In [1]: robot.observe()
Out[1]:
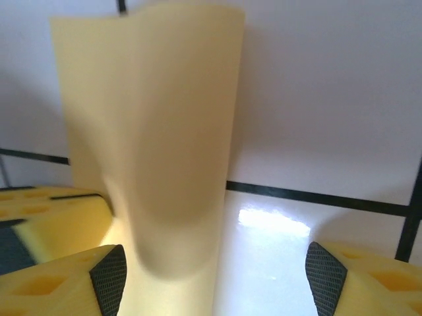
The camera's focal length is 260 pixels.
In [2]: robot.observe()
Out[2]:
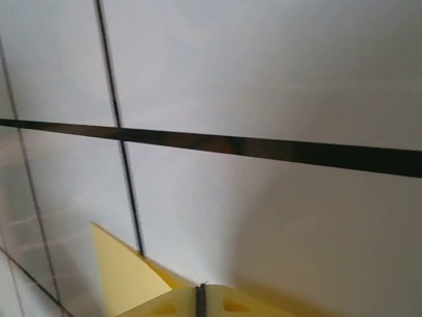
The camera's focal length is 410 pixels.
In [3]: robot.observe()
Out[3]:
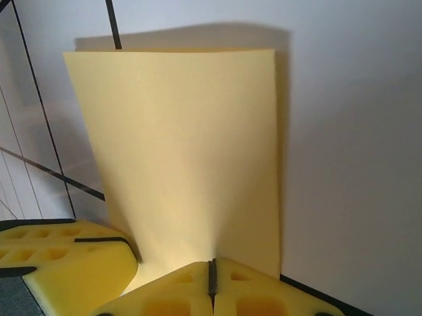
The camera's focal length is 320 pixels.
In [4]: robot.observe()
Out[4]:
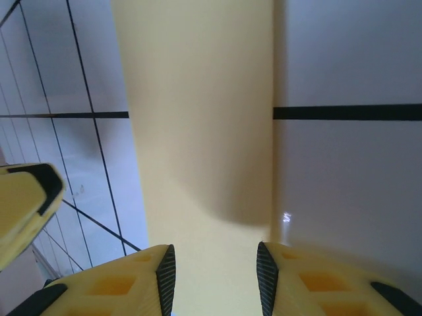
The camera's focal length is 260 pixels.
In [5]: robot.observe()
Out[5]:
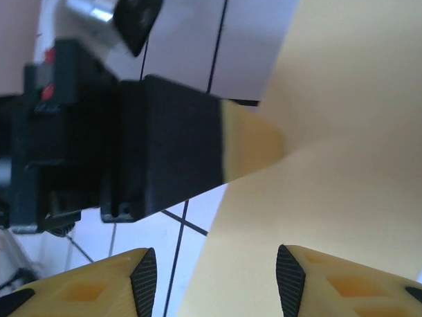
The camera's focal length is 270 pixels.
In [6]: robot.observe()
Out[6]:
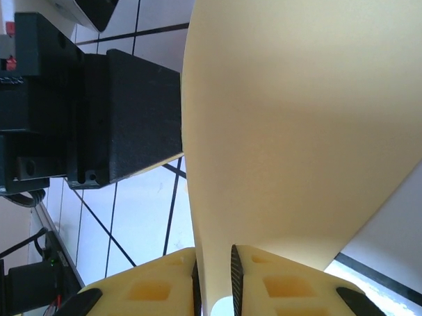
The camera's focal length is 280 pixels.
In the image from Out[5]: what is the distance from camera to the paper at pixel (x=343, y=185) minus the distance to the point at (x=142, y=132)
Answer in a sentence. The paper at pixel (x=343, y=185) is 29 mm farther back.
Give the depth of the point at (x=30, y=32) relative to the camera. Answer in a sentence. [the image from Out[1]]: That's 112 mm.
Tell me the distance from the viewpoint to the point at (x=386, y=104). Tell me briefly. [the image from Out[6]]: Close to 96 mm.
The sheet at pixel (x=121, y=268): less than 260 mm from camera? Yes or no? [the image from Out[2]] yes
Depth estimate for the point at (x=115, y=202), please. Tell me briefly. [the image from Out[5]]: Estimated at 116 mm.
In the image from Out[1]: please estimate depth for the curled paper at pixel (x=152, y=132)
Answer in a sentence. That's 103 mm.
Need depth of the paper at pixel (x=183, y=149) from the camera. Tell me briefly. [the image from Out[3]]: Close to 88 mm.
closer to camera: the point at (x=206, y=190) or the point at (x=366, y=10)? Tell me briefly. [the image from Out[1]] the point at (x=366, y=10)
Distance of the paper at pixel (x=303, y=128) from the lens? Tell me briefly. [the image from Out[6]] 119 mm, roughly.
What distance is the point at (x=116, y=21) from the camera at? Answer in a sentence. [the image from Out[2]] That's 107 mm.
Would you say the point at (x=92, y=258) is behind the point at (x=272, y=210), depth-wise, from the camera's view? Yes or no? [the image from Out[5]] yes
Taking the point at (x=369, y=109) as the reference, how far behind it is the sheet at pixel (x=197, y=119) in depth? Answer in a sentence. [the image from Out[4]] That's about 44 mm.
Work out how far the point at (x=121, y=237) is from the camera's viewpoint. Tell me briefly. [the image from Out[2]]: Estimated at 138 mm.
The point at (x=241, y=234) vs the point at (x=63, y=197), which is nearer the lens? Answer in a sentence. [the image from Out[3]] It's the point at (x=241, y=234).
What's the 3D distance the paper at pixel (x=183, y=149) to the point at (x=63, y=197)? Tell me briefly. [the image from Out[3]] Approximately 146 mm.
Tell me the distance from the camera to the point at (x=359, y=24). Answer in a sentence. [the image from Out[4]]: Its depth is about 63 mm.
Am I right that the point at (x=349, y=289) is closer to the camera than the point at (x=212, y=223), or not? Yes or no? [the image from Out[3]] yes
